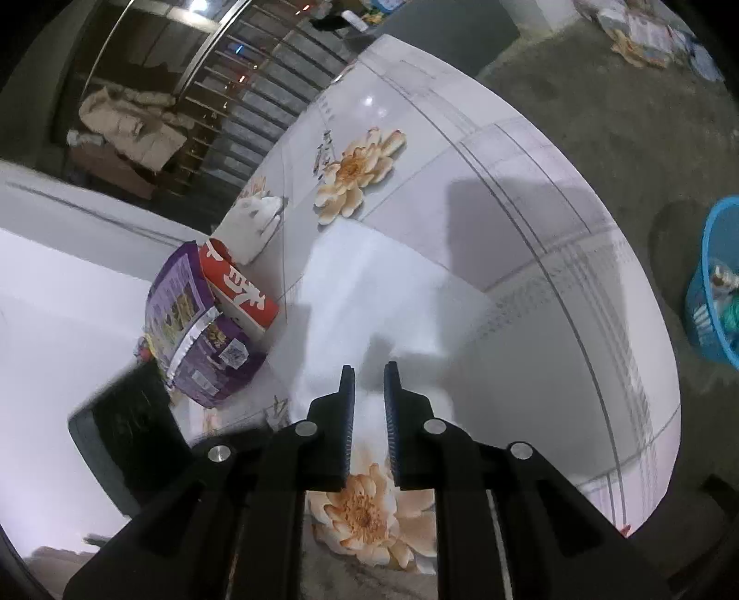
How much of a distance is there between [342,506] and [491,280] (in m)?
0.163

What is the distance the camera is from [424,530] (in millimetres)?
112

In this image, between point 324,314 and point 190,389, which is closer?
point 324,314

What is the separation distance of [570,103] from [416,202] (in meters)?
0.807

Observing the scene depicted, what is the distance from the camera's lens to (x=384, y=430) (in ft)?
0.487

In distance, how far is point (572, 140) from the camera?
0.493 m

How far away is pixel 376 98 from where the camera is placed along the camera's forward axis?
0.831 feet

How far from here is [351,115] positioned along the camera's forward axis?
27.9 centimetres

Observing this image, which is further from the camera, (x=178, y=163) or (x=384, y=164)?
(x=178, y=163)

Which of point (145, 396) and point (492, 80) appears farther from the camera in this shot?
point (492, 80)

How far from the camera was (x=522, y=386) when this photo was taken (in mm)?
106

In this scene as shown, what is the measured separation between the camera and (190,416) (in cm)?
45.9

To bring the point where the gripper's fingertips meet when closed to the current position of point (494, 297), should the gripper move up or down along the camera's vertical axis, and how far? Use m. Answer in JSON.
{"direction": "up", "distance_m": 0.040}

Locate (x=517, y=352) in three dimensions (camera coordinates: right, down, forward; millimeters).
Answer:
(66, 21, 112)

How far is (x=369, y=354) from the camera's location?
17.4cm

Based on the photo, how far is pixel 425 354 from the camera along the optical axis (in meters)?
0.146

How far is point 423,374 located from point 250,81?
2.417 meters

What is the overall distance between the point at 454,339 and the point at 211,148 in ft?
8.396

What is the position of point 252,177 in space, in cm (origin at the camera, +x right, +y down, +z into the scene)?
(-22.2, -25.2, 48.7)

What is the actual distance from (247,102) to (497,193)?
2390 mm

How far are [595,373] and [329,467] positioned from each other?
0.105 metres

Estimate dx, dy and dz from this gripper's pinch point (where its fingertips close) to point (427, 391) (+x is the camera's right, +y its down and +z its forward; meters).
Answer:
(0.030, 0.007, 0.010)

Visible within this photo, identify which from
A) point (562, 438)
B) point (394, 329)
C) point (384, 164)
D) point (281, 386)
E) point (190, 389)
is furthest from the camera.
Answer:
point (190, 389)

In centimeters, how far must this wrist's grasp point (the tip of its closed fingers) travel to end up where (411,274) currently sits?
7.1

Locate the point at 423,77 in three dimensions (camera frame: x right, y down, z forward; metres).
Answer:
(0.056, -0.222, 0.209)

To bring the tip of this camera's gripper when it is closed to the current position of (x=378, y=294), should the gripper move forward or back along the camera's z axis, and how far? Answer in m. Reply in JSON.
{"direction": "forward", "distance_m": 0.052}

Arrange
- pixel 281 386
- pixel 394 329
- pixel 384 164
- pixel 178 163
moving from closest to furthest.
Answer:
pixel 394 329
pixel 384 164
pixel 281 386
pixel 178 163
